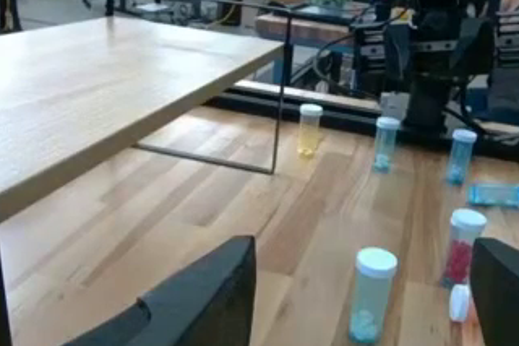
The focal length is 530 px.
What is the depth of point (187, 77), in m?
0.373
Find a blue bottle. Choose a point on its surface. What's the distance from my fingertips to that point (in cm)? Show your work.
Where the fingertips would meet: at (375, 263), depth: about 11.0 cm
Blue bottle: at (464, 135), depth: about 61.6 cm
Forward = object depth - fingertip depth = 61.6 - 11.0 = 50.6 cm
Right of the fingertips: about 15.2 cm
Down from the fingertips: about -6.1 cm
Distance = sqrt(forward^2 + right^2 + down^2) = sqrt(50.6^2 + 15.2^2 + (-6.1)^2) = 53.2 cm
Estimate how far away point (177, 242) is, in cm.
43.9
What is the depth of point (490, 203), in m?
0.584
